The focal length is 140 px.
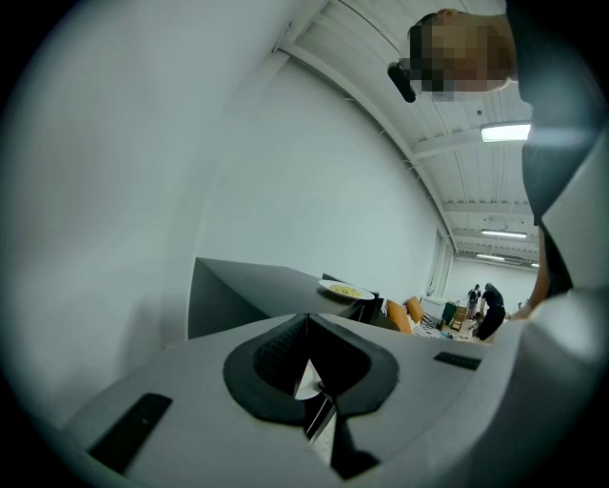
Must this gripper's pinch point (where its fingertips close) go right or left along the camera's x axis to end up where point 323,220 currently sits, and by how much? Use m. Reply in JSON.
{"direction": "right", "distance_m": 0.135}

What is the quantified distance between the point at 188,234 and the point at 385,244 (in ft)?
5.534

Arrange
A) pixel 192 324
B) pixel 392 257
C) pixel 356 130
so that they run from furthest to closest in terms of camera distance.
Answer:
pixel 392 257 → pixel 356 130 → pixel 192 324

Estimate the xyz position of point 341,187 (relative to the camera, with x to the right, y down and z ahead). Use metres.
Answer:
(0.302, -0.449, 1.086)

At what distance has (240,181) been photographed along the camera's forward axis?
29.01 inches

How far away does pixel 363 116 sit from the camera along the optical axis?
3.938 ft

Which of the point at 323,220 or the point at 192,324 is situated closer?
the point at 192,324

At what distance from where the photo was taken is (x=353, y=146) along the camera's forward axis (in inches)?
44.60

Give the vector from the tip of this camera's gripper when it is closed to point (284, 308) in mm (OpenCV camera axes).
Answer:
(-35, 39, 83)

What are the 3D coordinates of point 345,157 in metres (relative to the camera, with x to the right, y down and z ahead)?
(0.362, -0.730, 1.094)

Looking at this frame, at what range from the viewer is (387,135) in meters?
1.413

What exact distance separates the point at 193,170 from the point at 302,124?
808 mm

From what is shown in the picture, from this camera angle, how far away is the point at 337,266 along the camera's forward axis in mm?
1122

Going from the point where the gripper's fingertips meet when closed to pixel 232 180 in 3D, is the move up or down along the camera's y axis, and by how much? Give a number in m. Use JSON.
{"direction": "up", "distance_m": 0.402}

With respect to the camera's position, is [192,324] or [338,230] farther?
[338,230]

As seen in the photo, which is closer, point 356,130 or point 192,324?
point 192,324

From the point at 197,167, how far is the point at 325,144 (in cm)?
91.2

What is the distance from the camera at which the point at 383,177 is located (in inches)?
53.37

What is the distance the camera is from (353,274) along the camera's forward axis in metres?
1.223

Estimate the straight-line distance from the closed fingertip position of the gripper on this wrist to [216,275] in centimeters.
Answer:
22.3

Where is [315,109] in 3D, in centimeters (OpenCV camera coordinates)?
(10.0, -110.9, 93.1)

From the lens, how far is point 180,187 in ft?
1.857

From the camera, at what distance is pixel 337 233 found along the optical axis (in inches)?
43.16

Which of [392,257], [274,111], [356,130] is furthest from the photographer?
[392,257]

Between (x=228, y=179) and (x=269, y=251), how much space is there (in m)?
0.474

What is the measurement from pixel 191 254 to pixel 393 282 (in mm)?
2002

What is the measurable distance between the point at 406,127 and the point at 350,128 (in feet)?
3.028
